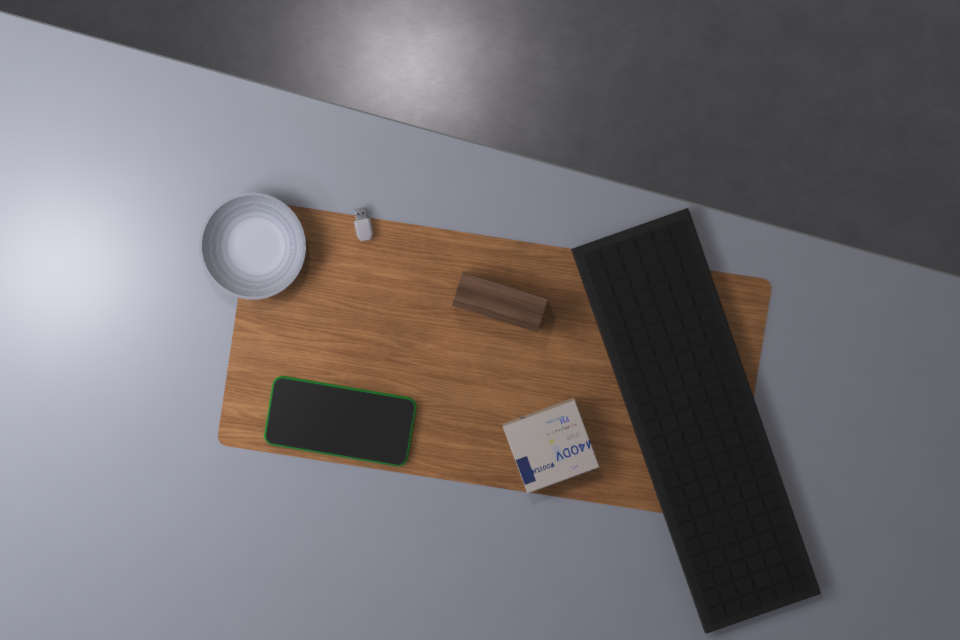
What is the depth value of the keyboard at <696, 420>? The estimated depth of the keyboard at <696, 420> from the camera is 1.51 metres.
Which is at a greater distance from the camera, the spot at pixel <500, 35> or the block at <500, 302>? Looking at the spot at pixel <500, 35> and the block at <500, 302>, the one further back is the spot at pixel <500, 35>.
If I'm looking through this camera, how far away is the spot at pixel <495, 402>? The estimated depth of the spot at pixel <495, 402> from the camera is 1.52 metres.
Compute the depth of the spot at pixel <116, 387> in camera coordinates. Along the camera's viewing axis, the spot at pixel <116, 387> is 1.52 metres out.
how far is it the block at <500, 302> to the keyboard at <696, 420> The direct distance between the block at <500, 302> and the keyboard at <696, 420> works out to 0.24 metres.
